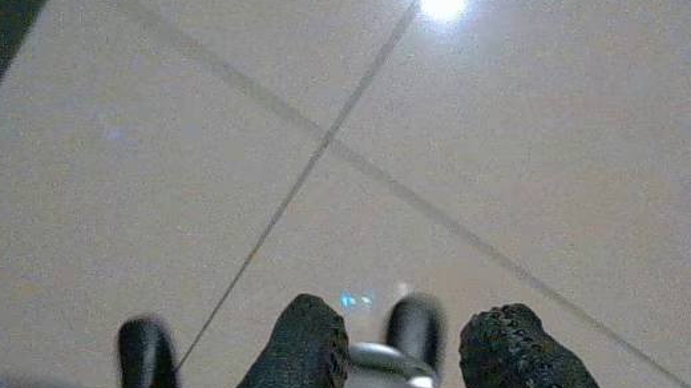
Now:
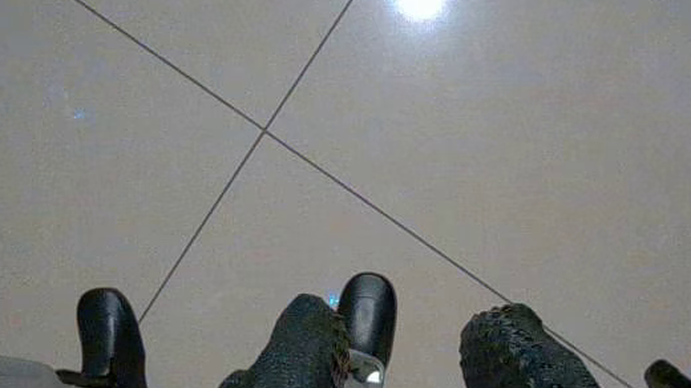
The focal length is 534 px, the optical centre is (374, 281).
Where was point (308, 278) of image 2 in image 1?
[368, 287]
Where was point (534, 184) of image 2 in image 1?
[603, 187]
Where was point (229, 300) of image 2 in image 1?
hidden
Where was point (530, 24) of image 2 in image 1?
[599, 21]
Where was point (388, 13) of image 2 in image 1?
[450, 12]
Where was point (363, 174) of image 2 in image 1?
[424, 178]
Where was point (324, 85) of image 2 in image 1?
[384, 86]
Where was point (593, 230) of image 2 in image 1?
[664, 235]
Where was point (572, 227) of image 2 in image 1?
[642, 232]
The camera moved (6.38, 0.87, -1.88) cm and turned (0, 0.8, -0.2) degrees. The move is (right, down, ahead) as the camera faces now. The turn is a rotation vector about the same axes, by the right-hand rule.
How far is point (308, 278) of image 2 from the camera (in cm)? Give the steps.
Match in image 1: (368, 287)
Lens distortion: small
Without the rotation = (368, 287) rotated by (0, -0.8, 0.2) degrees = (361, 287)
Parallax in x = 361 - 308 = 53 px
Pixels from centre = 361 - 374 = -13 px
Depth = (focal length · move right - pixels from centre · move ahead) / parallax = (534 · 6.38 - (-13) · (-1.88)) / 53 = (3406.92 - 24.44) / 53 = 3382.48 / 53 = 63.8 cm
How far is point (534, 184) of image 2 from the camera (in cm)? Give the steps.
Match in image 1: (603, 187)
Lens distortion: small
Without the rotation = (603, 187) rotated by (0, -0.8, 0.2) degrees = (595, 188)
Parallax in x = 595 - 534 = 61 px
Pixels from centre = 595 - 374 = 221 px
Depth = (focal length · move right - pixels from centre · move ahead) / parallax = (534 · 6.38 - 221 · (-1.88)) / 61 = (3406.92 - (-415.48)) / 61 = 3822.4 / 61 = 62.7 cm
